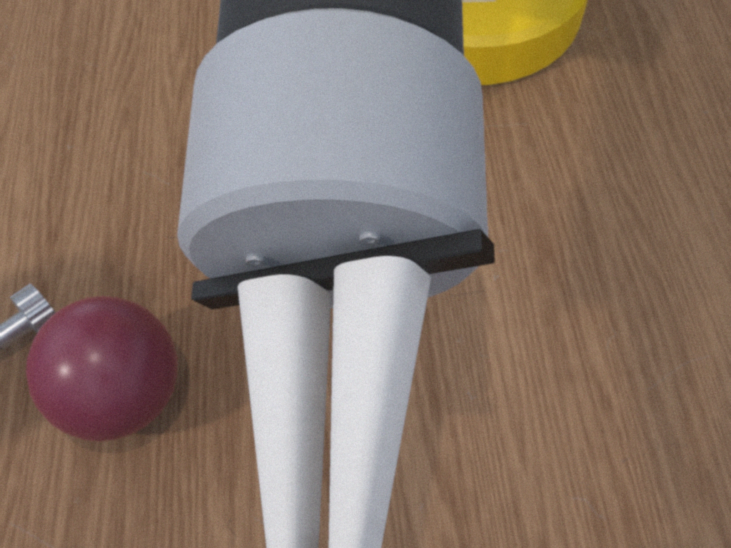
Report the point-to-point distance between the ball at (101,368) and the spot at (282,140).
148 millimetres
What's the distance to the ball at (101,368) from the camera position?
296 millimetres
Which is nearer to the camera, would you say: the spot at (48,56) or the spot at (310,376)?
the spot at (310,376)
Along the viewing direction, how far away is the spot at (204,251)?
214 millimetres
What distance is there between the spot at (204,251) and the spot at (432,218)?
62 millimetres
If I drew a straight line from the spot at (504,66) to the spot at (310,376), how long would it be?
280 millimetres
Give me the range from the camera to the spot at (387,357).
193 millimetres
